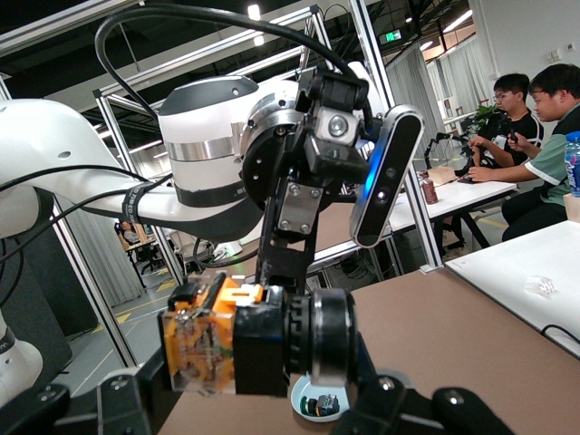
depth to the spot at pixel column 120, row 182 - 42cm.
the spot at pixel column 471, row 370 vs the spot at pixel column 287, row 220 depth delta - 45cm.
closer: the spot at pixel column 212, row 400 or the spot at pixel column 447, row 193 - The spot at pixel column 212, row 400.
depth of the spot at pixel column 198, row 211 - 38cm.
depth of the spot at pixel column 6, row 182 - 39cm.
